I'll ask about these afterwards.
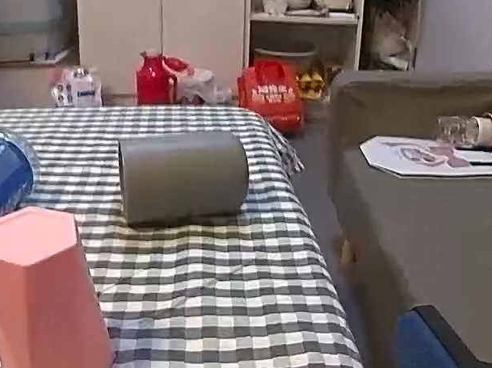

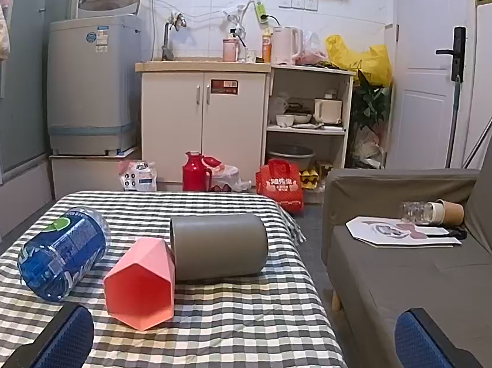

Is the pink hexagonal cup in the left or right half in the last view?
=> left
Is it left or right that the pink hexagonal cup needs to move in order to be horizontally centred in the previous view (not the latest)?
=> right
